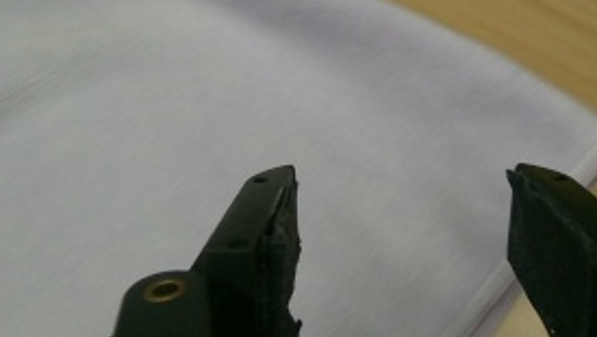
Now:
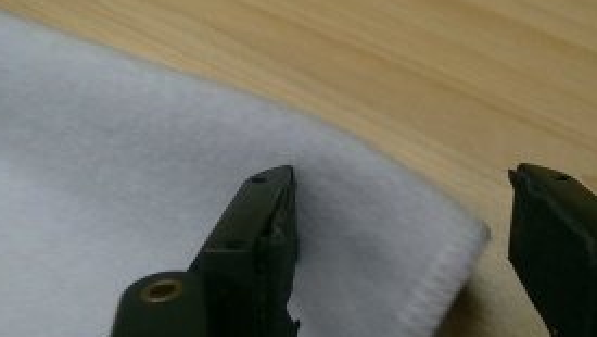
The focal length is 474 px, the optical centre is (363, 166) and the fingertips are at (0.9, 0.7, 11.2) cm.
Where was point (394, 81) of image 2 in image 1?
[556, 73]
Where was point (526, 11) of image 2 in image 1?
out of view
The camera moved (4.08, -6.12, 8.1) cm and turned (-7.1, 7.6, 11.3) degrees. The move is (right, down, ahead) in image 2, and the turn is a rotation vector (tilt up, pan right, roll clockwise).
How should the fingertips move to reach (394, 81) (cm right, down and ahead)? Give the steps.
In image 1: (556, 73)
Lens distortion: small
Without the rotation = (556, 73) rotated by (7.1, -7.6, -11.3) degrees = (465, -15)
Parallax in y = -15 - 81 = -96 px
Pixels from centre = -15 - 166 = -181 px
Depth = (focal length * move down - pixels from centre * move ahead) / parallax = (474 * (-6.12) - (-181) * 8.1) / (-96) = (-2900.88 - (-1466.1)) / (-96) = -1434.78 / (-96) = 14.9 cm
Right of the camera = (x - centre x) * depth / focal length = (394 - 363) * 14.9 / 474 = 1.0 cm
Down from the camera = (y - centre y) * depth / focal length = (81 - 166) * 14.9 / 474 = -2.7 cm
Offset = (right, down, depth) - fingertips = (1.0, -2.7, 14.9) - (0.9, 0.7, 11.2) = (0.1, -3.4, 3.7) cm
Between the fingers? no
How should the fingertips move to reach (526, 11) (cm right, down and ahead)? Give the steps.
In image 1: out of view, so can't triangulate
Depth by eye ~ 16.4 cm
Right of the camera = (x - centre x) * depth / focal length = (526 - 363) * 16.4 / 474 = 5.6 cm
Down from the camera = (y - centre y) * depth / focal length = (11 - 166) * 16.4 / 474 = -5.4 cm
Offset = (right, down, depth) - fingertips = (5.6, -5.4, 16.4) - (0.9, 0.7, 11.2) = (4.7, -6.1, 5.2) cm
Between the fingers? no
